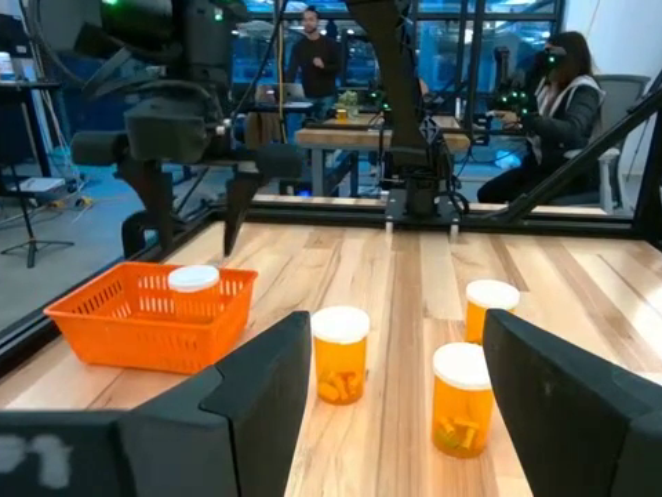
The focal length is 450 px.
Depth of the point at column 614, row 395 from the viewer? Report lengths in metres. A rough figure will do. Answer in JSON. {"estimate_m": 0.06}
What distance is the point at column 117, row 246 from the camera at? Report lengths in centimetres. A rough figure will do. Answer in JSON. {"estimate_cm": 300}
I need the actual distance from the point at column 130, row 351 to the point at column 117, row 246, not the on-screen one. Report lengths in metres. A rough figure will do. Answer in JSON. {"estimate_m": 2.89}
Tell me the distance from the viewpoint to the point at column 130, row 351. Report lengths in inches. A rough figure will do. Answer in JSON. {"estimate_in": 15}
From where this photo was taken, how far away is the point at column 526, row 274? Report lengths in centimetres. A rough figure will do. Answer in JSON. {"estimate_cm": 57}
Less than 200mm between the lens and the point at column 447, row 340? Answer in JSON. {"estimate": false}
